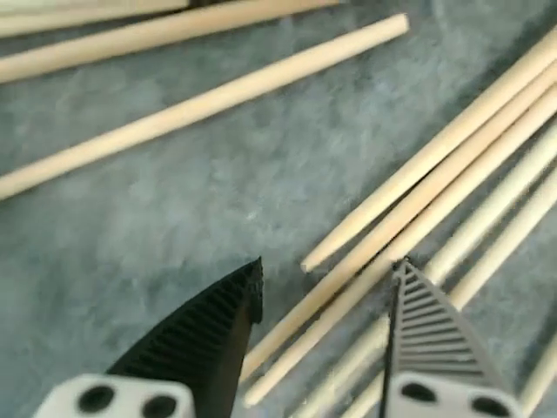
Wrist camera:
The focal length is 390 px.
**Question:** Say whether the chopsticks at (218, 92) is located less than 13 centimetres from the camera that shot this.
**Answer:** yep

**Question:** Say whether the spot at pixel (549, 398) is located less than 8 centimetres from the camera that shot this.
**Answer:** nope

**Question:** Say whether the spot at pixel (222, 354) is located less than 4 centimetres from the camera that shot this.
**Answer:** nope

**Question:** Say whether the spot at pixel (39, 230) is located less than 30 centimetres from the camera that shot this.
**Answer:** yep

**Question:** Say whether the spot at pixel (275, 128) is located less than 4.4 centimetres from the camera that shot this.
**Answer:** nope

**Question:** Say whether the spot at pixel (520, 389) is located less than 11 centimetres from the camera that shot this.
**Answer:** nope

